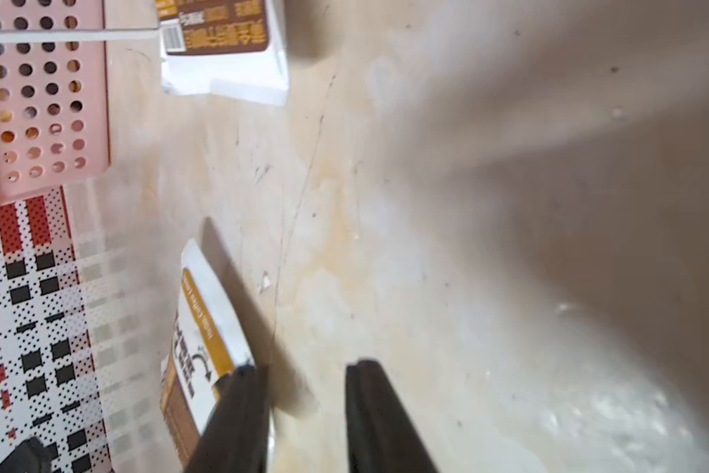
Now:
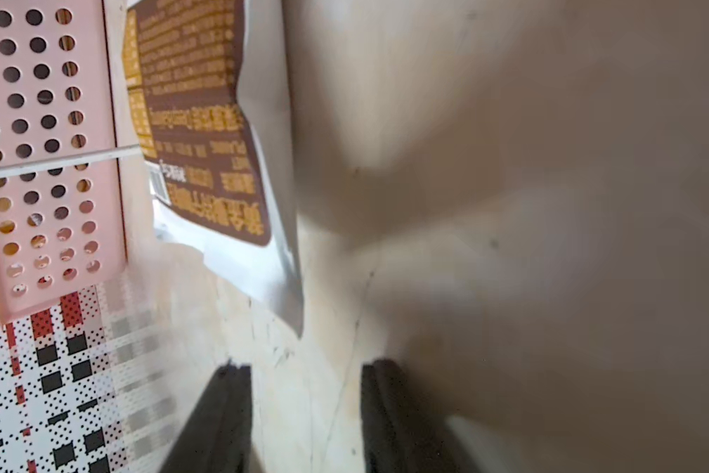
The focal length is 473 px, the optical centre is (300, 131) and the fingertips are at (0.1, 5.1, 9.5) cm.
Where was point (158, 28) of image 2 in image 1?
out of view
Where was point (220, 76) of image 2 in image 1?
out of view
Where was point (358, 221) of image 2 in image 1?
[325, 43]
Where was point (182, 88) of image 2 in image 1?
out of view
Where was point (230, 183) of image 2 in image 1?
[242, 9]
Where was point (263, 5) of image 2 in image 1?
out of view
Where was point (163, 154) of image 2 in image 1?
[183, 7]
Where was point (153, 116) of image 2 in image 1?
out of view
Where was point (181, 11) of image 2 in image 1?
out of view
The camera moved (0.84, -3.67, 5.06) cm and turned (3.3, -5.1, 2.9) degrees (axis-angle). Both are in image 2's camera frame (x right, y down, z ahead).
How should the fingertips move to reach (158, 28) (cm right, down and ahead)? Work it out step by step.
Same point in image 1: out of view, so can't triangulate
Depth by eye ≈ 11.9 cm
Right of the camera ≈ -3.6 cm
Down from the camera ≈ -2.4 cm
Offset = (right, down, depth) − fingertips = (-3.6, -2.4, 11.9) − (0.1, 5.1, 9.5) = (-3.7, -7.5, 2.4) cm
Is that point where the fingertips would close? no
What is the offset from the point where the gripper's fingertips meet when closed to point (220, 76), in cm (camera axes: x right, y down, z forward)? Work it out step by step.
Same point in image 1: out of view, so can't triangulate
Depth by eye ≈ 9.8 cm
Right of the camera = (x − centre x) × depth ÷ focal length = (220 − 300) × 9.8 ÷ 473 = -1.7 cm
Down from the camera = (y − centre y) × depth ÷ focal length = (76 − 131) × 9.8 ÷ 473 = -1.1 cm
Offset = (right, down, depth) − fingertips = (-1.7, -1.1, 9.8) − (0.1, 5.1, 9.5) = (-1.8, -6.2, 0.3) cm
Is that point where the fingertips would close? no
